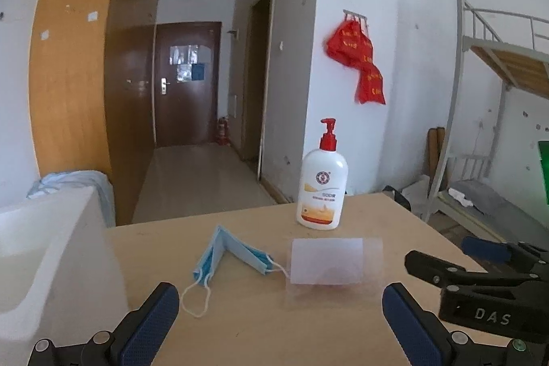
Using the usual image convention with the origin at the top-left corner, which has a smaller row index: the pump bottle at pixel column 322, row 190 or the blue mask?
the pump bottle
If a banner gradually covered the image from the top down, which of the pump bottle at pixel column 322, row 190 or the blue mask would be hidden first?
the pump bottle
